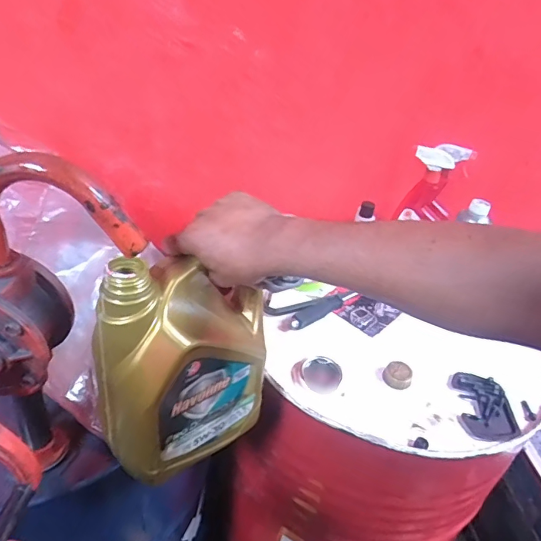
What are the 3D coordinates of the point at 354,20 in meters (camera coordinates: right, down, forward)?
(0.149, -0.446, 0.830)

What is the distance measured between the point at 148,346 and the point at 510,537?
1004 mm

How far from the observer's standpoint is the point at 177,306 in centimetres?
43.9

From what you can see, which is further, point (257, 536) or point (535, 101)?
point (257, 536)

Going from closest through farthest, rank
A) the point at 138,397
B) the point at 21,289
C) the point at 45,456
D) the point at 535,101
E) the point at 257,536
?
the point at 21,289 < the point at 138,397 < the point at 45,456 < the point at 535,101 < the point at 257,536

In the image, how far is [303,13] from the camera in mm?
815

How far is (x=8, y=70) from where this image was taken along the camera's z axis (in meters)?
0.79

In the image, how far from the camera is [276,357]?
735 mm

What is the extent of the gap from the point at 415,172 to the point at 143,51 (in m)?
0.56

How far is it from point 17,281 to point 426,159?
2.452 feet

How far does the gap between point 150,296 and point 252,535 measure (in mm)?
833

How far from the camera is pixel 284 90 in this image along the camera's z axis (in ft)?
2.99

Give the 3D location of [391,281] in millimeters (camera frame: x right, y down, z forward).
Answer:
(94, 9, 362)

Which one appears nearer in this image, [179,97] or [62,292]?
[62,292]

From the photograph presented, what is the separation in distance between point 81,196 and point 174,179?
624 millimetres

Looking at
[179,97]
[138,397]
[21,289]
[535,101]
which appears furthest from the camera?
[179,97]

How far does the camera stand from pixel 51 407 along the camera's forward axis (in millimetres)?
610

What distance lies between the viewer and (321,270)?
0.39 m

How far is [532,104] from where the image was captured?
78.4 cm

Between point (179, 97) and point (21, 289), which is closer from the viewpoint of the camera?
point (21, 289)

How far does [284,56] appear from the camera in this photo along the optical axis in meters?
0.86

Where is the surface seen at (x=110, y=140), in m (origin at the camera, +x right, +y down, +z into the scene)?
(-0.307, -0.250, 0.895)

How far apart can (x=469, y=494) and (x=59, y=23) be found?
1.00 metres
